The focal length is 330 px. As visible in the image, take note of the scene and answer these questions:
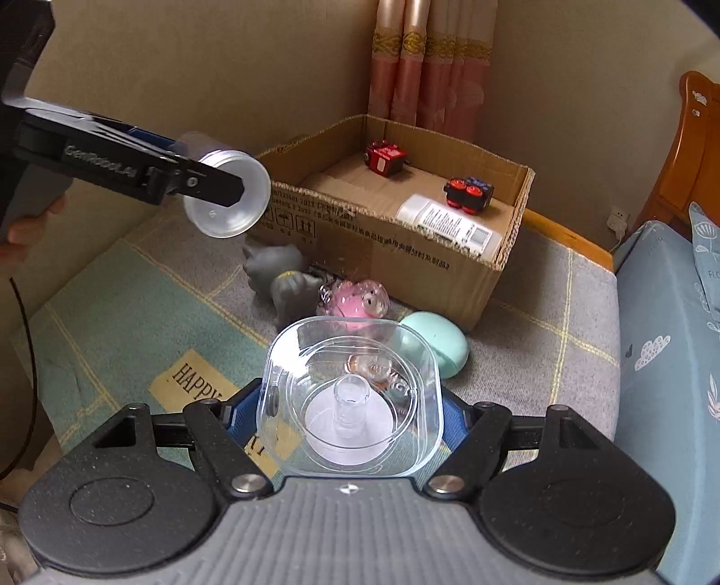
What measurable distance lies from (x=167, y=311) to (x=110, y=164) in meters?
0.207

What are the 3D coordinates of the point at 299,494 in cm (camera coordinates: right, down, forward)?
(-0.9, 3.4, 5.4)

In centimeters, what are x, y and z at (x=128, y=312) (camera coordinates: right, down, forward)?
(-21.1, 0.3, 27.2)

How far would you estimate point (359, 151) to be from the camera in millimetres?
463

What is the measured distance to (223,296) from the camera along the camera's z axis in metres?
0.291

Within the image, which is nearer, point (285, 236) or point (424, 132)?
point (285, 236)

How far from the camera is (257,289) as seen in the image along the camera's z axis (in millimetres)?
273

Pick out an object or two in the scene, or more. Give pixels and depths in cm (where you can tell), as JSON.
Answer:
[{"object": "mint-green oval case", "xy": [439, 349]}, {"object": "white labelled tube", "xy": [450, 223], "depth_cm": 24.6}, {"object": "clear square-shouldered plastic container", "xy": [351, 396]}, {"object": "red toy block", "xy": [385, 158], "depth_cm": 39.5}, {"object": "pink transparent pig charm", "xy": [356, 299]}]

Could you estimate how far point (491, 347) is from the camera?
0.267m

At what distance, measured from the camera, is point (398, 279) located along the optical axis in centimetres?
27.1

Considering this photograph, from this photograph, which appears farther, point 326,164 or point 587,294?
point 326,164

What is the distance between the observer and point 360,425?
0.130 meters

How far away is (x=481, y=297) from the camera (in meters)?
0.237

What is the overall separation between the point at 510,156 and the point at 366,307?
122.9 cm

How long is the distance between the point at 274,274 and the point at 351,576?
0.242 metres

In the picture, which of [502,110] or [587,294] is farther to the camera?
[502,110]

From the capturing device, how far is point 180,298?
287mm

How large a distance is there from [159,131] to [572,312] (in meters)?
0.534
